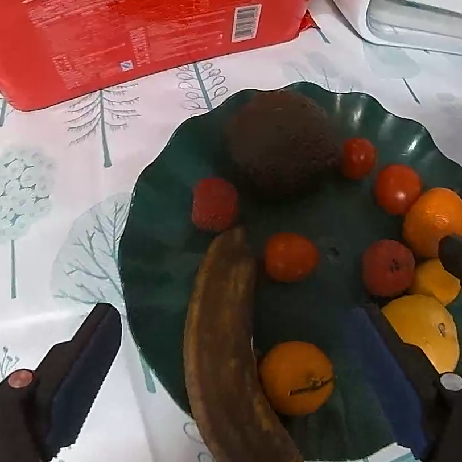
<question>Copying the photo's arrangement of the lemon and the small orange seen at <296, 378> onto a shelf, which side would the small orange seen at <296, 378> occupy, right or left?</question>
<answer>left</answer>
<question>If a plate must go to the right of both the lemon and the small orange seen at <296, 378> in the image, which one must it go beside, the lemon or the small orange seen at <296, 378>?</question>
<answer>the lemon</answer>
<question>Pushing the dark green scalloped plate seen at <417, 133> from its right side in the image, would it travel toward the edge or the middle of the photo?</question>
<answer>the middle</answer>
